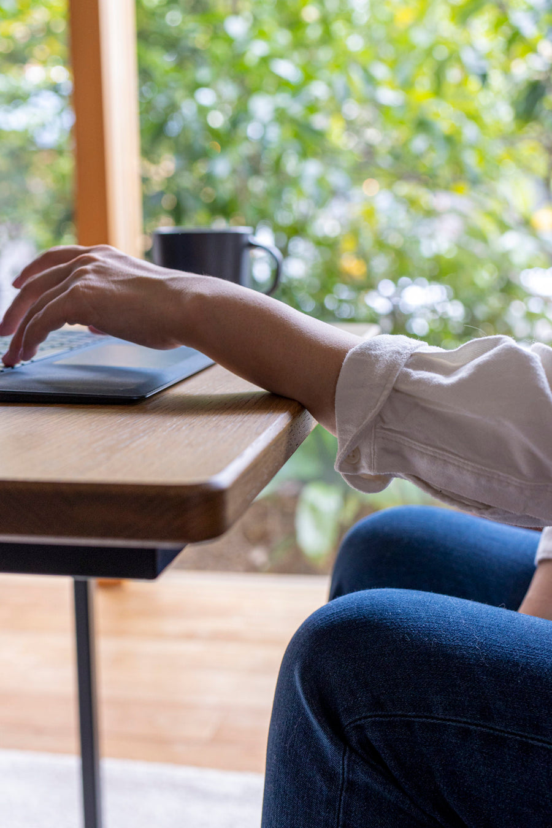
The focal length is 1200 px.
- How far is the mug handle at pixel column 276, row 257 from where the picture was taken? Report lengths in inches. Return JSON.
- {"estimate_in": 47.5}
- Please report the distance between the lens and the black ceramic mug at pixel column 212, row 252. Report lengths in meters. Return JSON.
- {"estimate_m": 1.167}
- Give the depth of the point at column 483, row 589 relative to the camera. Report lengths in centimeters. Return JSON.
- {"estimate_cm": 105.6}
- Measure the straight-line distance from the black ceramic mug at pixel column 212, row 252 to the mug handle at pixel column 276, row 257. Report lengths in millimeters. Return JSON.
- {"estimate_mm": 73}
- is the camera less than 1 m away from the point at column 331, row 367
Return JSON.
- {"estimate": true}
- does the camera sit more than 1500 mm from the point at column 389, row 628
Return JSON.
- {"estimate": false}
